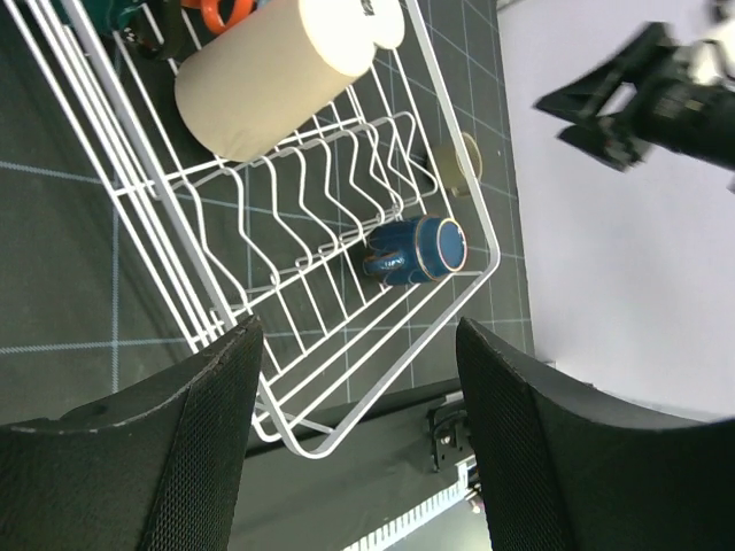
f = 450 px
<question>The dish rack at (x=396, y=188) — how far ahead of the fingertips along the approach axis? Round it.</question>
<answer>About 0.35 m.</answer>
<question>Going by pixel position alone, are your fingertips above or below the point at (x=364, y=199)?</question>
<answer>Below.</answer>
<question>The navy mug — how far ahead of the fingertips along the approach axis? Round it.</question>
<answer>About 0.20 m.</answer>
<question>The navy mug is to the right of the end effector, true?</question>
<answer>Yep.</answer>
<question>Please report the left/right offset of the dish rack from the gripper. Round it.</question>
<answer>0.04 m right.</answer>
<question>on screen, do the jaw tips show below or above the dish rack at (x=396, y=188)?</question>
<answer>Below.</answer>
